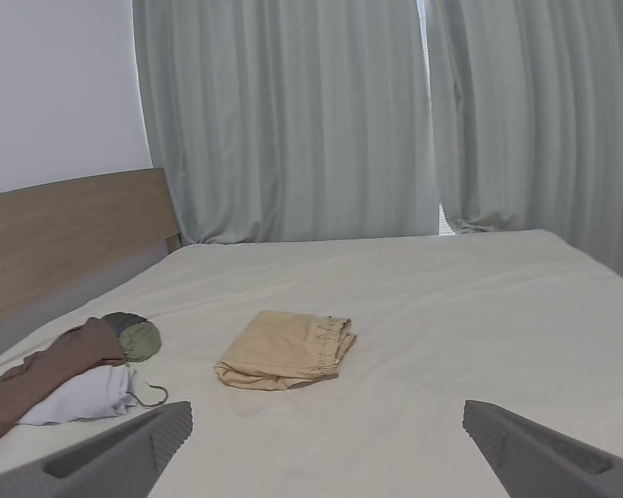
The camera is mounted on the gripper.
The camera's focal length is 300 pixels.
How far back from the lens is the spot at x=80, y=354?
roughly 23.0 inches
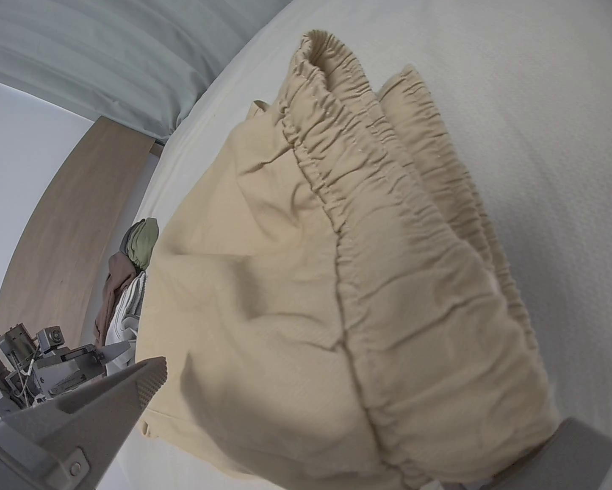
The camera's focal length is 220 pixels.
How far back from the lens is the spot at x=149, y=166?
roughly 40.1 inches
